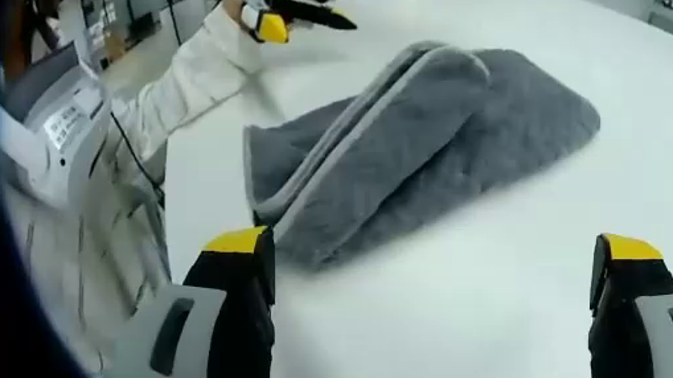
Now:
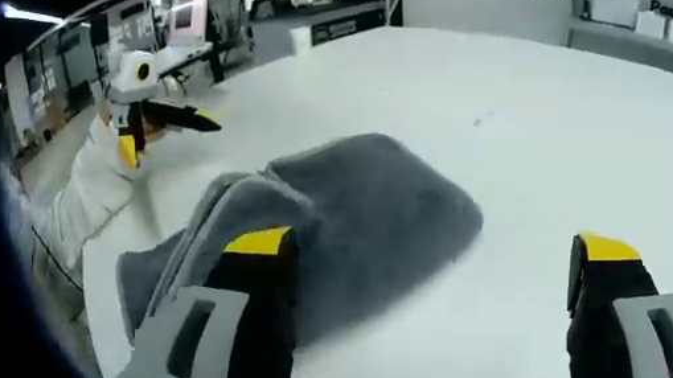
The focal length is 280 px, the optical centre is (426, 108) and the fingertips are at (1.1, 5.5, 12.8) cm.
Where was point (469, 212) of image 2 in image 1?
[592, 116]
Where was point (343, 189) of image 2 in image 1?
[503, 81]
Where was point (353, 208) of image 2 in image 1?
[511, 95]
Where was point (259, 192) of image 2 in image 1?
[456, 58]
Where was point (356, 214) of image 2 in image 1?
[512, 98]
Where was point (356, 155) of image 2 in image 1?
[504, 61]
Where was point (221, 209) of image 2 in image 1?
[419, 69]
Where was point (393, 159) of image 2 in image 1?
[532, 69]
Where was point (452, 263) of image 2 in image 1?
[580, 152]
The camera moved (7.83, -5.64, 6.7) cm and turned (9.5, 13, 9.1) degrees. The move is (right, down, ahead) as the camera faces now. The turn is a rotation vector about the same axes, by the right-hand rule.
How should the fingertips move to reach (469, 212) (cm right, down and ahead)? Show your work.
Same point in image 1: (592, 116)
Lens distortion: too large to triangulate
Depth by eye ≈ 22.7 cm
Right of the camera ≈ 3.7 cm
Down from the camera ≈ 9.0 cm
From the fingertips = (right, down, depth) - fingertips = (3.7, 9.0, 22.7) - (1.1, 5.5, 12.8) = (2.6, 3.5, 9.9) cm
Between the fingers? no
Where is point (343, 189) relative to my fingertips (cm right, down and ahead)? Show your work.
Same point in image 1: (503, 81)
Lens distortion: too large to triangulate
Depth by eye ≈ 22.8 cm
Right of the camera ≈ -7.2 cm
Down from the camera ≈ 7.1 cm
From the fingertips = (right, down, depth) - fingertips = (-7.2, 7.1, 22.8) - (1.1, 5.5, 12.8) = (-8.3, 1.6, 10.0) cm
Between the fingers? no
